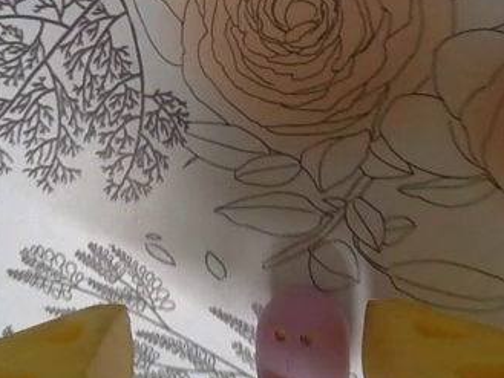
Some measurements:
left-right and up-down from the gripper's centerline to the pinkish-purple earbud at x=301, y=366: right: 0.008 m; down: 0.005 m
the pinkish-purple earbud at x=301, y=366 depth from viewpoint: 0.093 m
